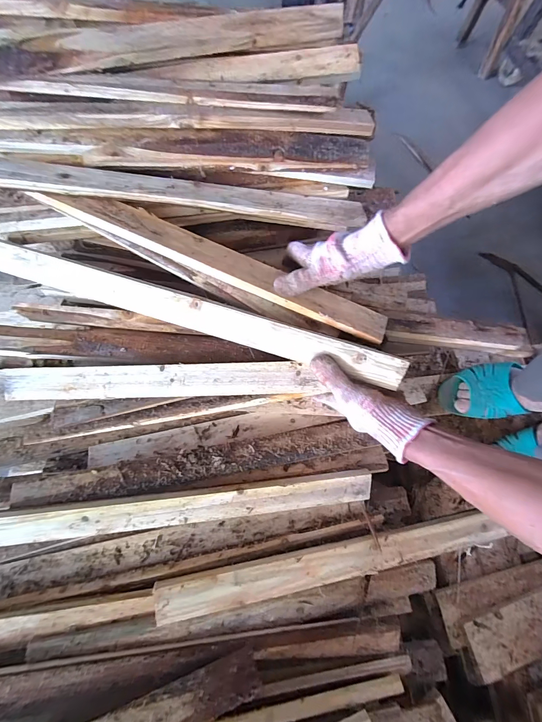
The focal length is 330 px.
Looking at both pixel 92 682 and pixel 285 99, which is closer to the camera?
pixel 92 682

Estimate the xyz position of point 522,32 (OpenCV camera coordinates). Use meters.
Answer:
(1.019, -1.335, 1.341)

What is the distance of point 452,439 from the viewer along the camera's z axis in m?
0.33

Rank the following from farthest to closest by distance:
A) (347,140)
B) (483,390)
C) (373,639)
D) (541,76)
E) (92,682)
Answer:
(483,390) → (347,140) → (373,639) → (92,682) → (541,76)

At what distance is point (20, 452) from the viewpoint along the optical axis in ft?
1.49

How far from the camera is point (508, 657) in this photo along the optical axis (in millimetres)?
473

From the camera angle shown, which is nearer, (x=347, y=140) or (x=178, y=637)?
(x=178, y=637)

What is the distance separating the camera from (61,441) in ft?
1.50

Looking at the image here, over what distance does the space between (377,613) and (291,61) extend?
30.86 inches

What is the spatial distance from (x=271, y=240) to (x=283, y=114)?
16.5 cm

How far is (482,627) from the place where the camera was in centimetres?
48.0

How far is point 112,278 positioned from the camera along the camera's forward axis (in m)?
0.42

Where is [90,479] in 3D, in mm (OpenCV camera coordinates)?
(-229, 151, 419)

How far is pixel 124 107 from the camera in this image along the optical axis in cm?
42.8

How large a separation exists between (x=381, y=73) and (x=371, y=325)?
1.74 meters

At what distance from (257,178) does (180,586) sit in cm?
54.2

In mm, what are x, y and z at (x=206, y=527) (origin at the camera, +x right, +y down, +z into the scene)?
(-86, 222, 440)

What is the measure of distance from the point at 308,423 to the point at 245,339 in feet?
0.57

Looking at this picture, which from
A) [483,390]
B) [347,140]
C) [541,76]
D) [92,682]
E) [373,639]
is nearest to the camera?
[541,76]

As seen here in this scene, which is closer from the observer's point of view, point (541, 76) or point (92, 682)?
point (541, 76)

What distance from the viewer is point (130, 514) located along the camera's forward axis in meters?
0.41

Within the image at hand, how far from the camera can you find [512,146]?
26.8cm

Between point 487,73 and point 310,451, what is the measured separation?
1.97 m
